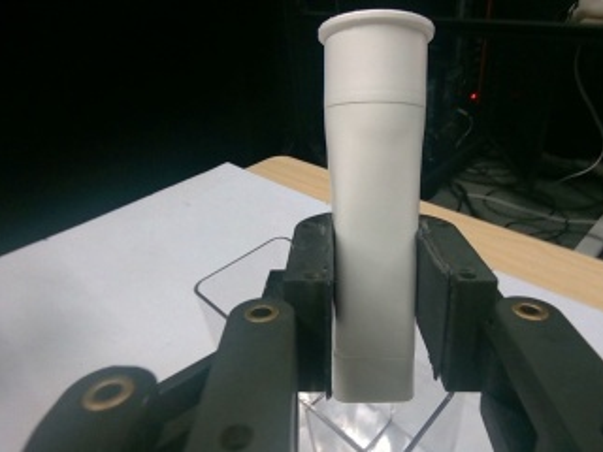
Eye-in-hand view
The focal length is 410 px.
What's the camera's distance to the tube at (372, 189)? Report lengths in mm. 79 mm.
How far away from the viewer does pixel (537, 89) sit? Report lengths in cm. 138.3 cm.
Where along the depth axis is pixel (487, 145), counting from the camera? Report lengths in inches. 75.5 in.
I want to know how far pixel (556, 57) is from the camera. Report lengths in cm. 126.4 cm.
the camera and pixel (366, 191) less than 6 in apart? Yes.
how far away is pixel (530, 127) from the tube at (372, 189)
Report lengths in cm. 166.7 cm.
